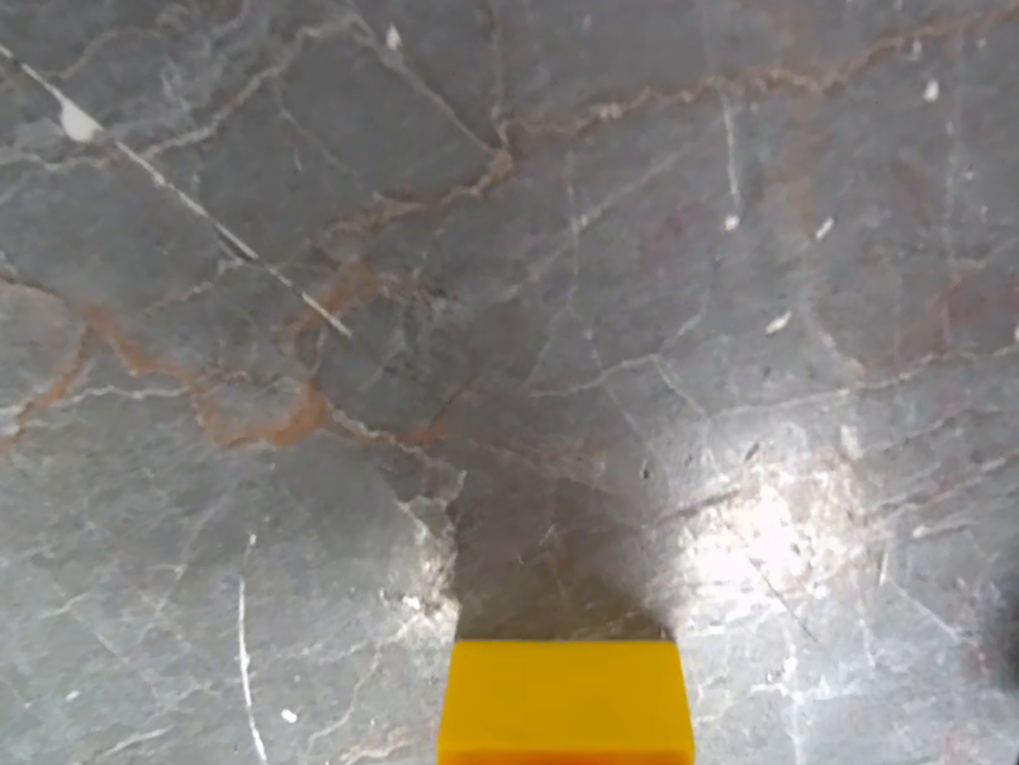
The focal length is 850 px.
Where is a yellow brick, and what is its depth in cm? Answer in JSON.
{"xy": [555, 708], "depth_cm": 10.6}
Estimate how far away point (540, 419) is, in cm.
10.6
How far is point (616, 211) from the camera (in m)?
0.096
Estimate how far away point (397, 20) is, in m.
0.089
